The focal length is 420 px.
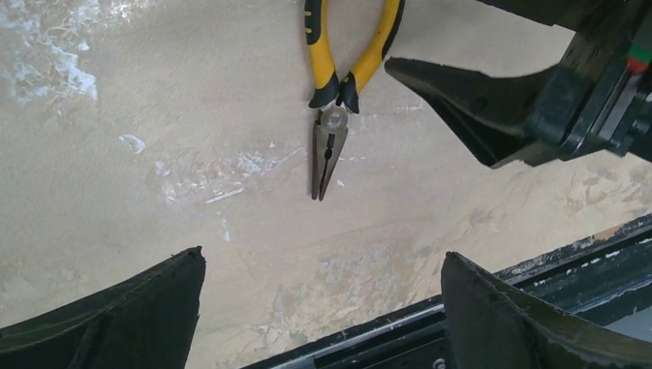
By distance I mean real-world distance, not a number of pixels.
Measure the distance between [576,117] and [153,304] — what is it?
130 millimetres

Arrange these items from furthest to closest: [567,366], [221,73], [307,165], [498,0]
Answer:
[307,165]
[221,73]
[498,0]
[567,366]

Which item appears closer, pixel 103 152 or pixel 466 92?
pixel 466 92

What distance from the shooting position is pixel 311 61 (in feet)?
0.833

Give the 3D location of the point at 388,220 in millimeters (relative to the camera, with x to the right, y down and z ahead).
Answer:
(51, 29, 330)

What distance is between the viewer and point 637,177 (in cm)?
38.9

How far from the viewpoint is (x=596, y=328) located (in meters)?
0.081

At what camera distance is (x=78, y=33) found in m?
0.225

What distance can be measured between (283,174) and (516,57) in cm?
19.0

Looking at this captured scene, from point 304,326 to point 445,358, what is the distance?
165 millimetres

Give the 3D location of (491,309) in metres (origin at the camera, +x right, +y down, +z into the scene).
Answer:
(0.040, 0.030, 0.097)

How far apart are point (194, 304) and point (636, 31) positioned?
0.521 ft

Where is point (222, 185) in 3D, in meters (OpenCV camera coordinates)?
(-0.069, 0.001, 0.282)

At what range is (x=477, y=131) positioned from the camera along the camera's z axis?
8.04 inches

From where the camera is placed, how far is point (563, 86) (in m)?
0.123

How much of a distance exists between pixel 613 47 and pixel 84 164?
0.880 feet

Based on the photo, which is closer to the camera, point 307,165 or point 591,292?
point 307,165

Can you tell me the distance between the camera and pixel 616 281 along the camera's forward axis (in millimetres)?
453

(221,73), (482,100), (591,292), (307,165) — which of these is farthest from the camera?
(591,292)

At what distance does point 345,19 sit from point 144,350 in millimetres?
218

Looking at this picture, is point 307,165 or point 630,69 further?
point 307,165

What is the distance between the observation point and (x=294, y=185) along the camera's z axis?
0.296 m

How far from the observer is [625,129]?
0.402ft
